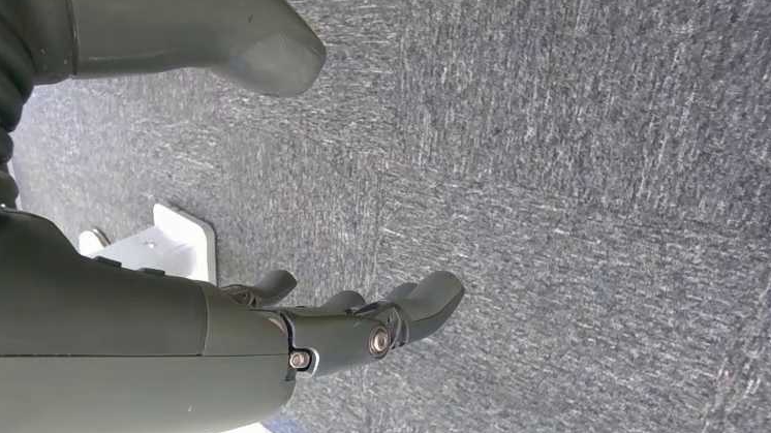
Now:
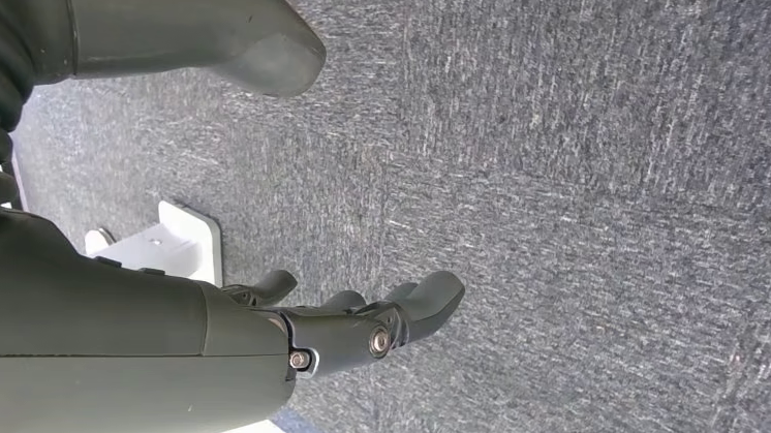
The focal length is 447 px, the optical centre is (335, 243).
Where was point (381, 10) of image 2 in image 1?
[379, 20]
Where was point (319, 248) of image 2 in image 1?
[314, 254]
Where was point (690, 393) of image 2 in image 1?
[680, 406]
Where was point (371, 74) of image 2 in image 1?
[367, 83]
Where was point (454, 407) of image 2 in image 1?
[446, 416]
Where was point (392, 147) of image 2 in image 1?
[387, 155]
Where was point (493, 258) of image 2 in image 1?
[486, 269]
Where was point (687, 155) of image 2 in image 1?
[679, 171]
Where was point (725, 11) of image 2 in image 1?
[716, 31]
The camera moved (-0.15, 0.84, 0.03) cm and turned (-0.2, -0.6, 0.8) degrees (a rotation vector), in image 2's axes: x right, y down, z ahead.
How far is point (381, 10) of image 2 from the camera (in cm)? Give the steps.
Same point in image 1: (379, 20)
Lens distortion: small
Corrected for the turn = (379, 20) rotated by (0.2, 0.6, -0.8) degrees = (381, 17)
Parallax in y = 17 - 10 = 7 px, too small to triangulate
Estimated depth ≈ 56.7 cm
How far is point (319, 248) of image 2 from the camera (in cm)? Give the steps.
Same point in image 1: (314, 254)
Lens distortion: small
Corrected for the turn = (314, 254) rotated by (0.2, 0.6, -0.8) degrees = (319, 253)
Parallax in y = 253 - 248 = 5 px, too small to triangulate
Estimated depth ≈ 75.9 cm
